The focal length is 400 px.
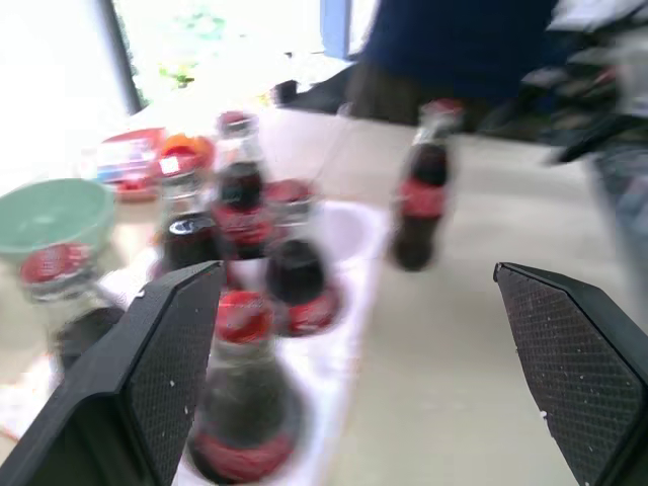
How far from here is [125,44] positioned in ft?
3.308

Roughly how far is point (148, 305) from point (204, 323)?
1.9 centimetres

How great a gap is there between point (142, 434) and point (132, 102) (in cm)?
120.6

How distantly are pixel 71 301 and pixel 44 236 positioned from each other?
1.058 ft

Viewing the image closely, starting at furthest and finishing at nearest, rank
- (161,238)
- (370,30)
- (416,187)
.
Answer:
(370,30) → (416,187) → (161,238)

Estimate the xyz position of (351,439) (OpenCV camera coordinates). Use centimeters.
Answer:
(2.0, 14.4, 29.2)

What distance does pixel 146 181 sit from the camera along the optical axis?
54.3cm

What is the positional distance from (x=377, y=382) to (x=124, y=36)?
3.544 feet

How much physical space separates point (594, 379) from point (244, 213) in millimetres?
298

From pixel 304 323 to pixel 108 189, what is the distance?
32.9cm

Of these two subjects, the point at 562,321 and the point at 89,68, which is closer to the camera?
the point at 562,321

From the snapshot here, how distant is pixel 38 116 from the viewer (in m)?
0.851

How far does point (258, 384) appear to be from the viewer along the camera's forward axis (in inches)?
7.76

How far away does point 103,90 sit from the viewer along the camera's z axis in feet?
3.263

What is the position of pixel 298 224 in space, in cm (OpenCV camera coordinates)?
(-1.6, -1.3, 24.8)

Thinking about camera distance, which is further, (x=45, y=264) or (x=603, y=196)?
(x=603, y=196)

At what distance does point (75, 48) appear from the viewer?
89.6 cm

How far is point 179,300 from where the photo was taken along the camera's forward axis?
0.075m

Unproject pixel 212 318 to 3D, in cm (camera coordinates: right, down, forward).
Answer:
(-2.6, 1.7, 9.3)

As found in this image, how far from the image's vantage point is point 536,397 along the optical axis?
84 millimetres

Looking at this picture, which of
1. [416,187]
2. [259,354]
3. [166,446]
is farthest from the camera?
[416,187]

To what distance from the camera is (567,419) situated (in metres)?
0.073
